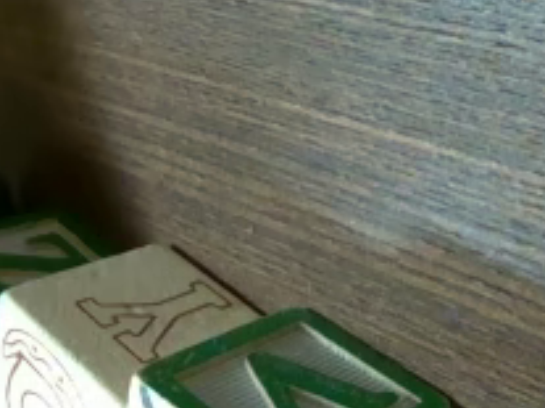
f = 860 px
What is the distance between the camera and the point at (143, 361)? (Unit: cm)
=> Approximately 12 cm.
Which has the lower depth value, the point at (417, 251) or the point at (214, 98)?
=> The point at (417, 251).
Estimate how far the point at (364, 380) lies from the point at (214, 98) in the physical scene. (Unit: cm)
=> Approximately 5 cm.
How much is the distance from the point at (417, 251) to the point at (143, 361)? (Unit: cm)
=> Approximately 4 cm.
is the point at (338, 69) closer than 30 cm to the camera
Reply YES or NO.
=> YES.
